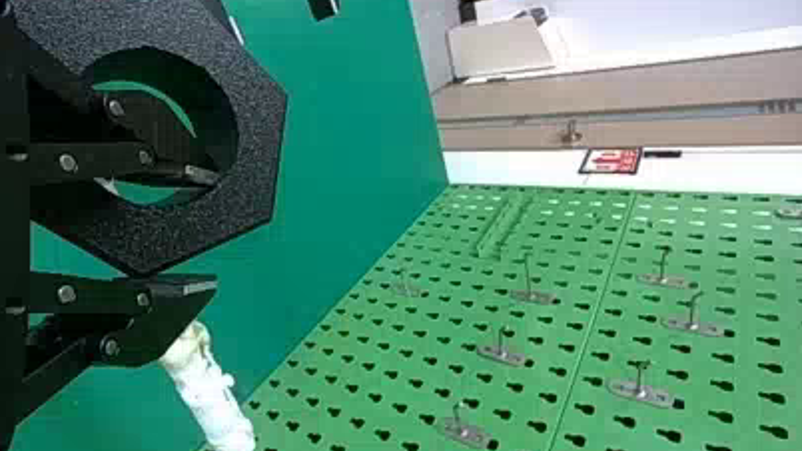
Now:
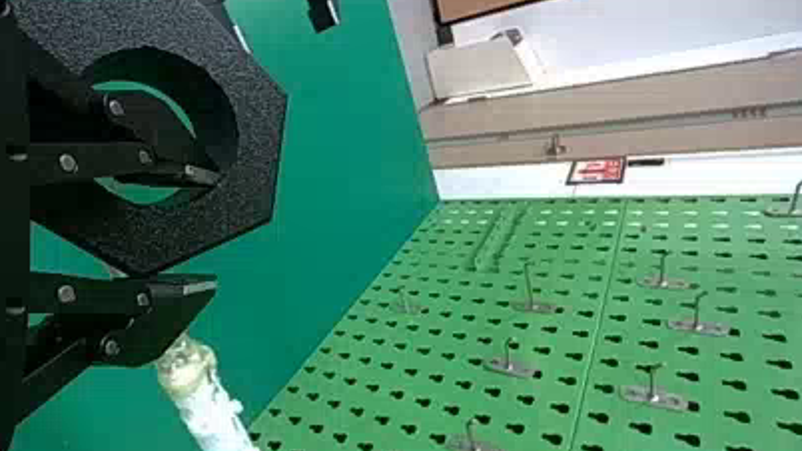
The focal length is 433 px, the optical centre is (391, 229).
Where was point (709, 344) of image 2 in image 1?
[702, 343]
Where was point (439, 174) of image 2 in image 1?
[451, 157]
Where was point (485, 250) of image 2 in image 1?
[489, 237]
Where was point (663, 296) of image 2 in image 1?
[661, 293]
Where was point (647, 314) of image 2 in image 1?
[643, 310]
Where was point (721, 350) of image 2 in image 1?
[713, 350]
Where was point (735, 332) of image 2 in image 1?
[729, 333]
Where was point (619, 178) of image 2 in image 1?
[633, 170]
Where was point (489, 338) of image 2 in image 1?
[485, 325]
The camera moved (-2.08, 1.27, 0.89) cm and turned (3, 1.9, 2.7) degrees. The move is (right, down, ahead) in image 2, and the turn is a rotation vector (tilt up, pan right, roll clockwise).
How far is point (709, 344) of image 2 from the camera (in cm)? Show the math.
Same point in image 1: (702, 343)
Lens distortion: small
Corrected for the turn = (702, 343) rotated by (-3, -1.9, -2.7) degrees = (690, 350)
Shift in x = 690 − 709 = -19 px
Pixels from centre = 690 − 391 = 299 px
Depth = (focal length × move right − pixels from centre × move ahead) / shift = (433 × (-2.08) − 299 × 0.89) / (-19) = (-900.64 − 266.11) / (-19) = -1166.75 / (-19) = 61.4 cm
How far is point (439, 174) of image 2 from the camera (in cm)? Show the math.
Same point in image 1: (451, 157)
Lens distortion: small
Corrected for the turn = (451, 157) rotated by (-3, -1.9, -2.7) degrees = (433, 178)
Shift in x = 433 − 439 = -6 px, too small to triangulate
Depth ≈ 178.8 cm
